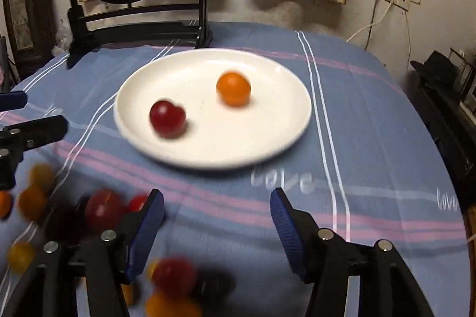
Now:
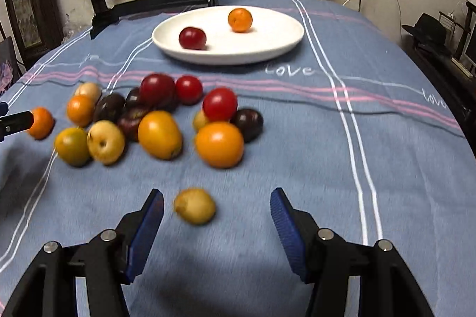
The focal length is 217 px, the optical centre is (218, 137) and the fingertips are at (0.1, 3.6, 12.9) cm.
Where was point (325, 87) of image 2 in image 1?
[324, 216]
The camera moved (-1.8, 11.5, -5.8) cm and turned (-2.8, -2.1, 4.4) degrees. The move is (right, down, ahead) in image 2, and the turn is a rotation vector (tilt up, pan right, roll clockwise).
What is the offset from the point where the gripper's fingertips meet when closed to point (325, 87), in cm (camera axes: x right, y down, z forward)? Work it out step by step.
Match in image 1: (324, 216)
Lens distortion: too large to triangulate
Depth by eye ≈ 22.9 cm
Right of the camera ≈ 12.6 cm
Down from the camera ≈ -5.9 cm
Offset = (right, down, depth) − fingertips = (12.6, -5.9, 22.9) − (0.1, 3.6, 12.9) = (12.5, -9.5, 10.0) cm
Would the fingertips close on that exact spot? no
